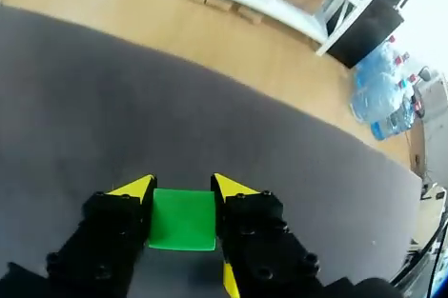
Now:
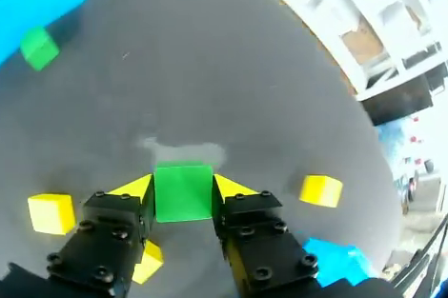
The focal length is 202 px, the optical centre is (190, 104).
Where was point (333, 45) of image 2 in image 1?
[275, 9]
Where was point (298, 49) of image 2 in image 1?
[157, 108]
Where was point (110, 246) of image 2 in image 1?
on the gripper
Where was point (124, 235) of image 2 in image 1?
on the gripper
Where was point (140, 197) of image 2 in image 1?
on the gripper
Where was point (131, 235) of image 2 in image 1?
on the gripper
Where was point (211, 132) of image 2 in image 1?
hidden
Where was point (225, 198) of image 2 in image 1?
on the gripper
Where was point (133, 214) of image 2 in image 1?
on the gripper
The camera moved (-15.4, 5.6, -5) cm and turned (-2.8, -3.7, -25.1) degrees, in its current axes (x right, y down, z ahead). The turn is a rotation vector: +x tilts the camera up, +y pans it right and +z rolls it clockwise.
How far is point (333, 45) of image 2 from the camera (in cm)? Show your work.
In image 1: (275, 9)
Lens distortion: too large to triangulate
Depth ≈ 107.8 cm
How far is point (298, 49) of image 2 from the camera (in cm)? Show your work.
In image 1: (157, 108)
Lens distortion: too large to triangulate
Depth ≈ 22.7 cm
